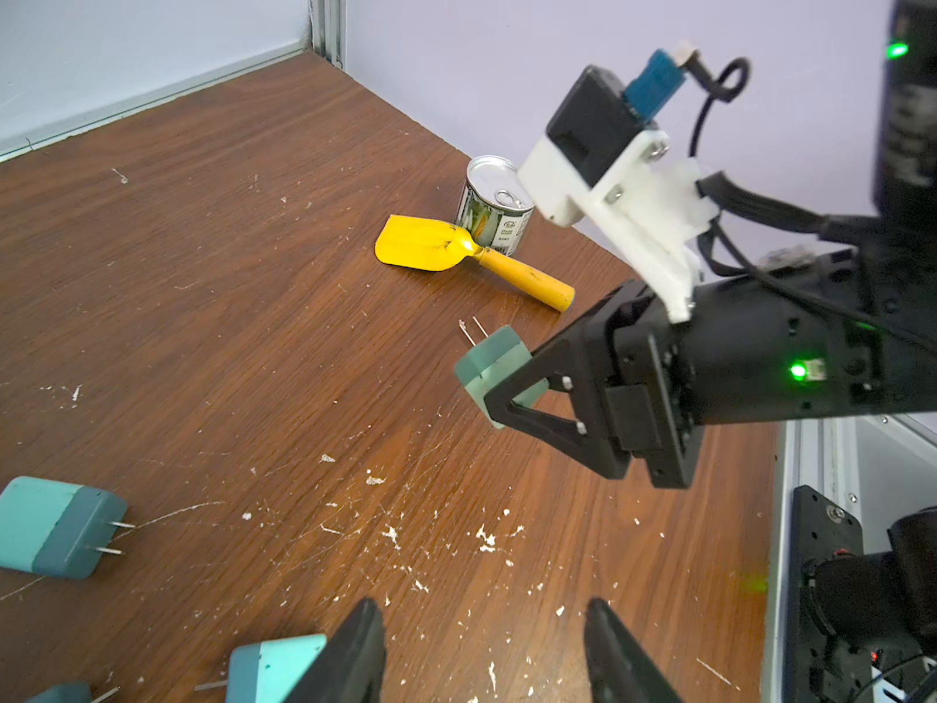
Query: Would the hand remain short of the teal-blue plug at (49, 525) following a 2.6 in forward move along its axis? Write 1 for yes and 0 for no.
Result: 1
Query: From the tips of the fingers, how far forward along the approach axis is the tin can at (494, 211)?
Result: About 0.336 m.
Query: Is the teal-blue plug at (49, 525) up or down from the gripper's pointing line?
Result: The gripper should go down.
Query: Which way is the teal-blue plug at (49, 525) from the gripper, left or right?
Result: Confirmed: left.
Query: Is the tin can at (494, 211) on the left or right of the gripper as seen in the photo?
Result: It's right for the tin can at (494, 211).
